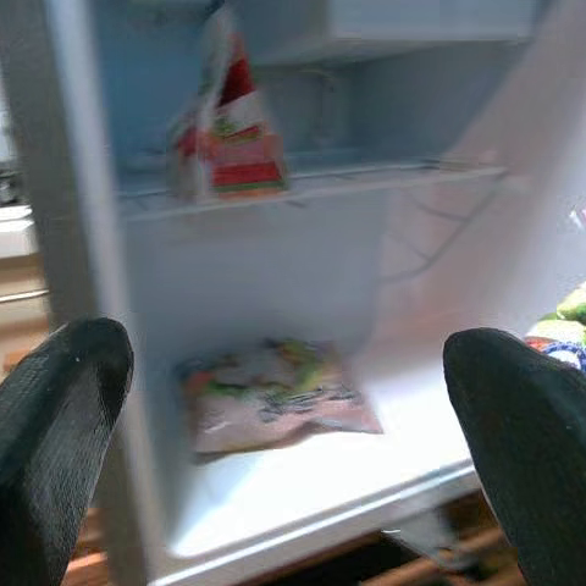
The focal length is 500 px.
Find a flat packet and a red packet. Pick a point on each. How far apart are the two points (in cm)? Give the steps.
Flat packet: at (275, 391), depth ≈ 41.3 cm
Red packet: at (226, 116), depth ≈ 32.4 cm
Offset in the image plane ≈ 20.0 cm
Depth offset = 41.3 - 32.4 = 8.9 cm
Total distance = √(offset in the image plane² + depth offset²) = √(20.0² + 8.9²) = 21.9 cm
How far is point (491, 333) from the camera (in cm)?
9.2
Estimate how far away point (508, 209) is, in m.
0.42
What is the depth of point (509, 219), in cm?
41.8
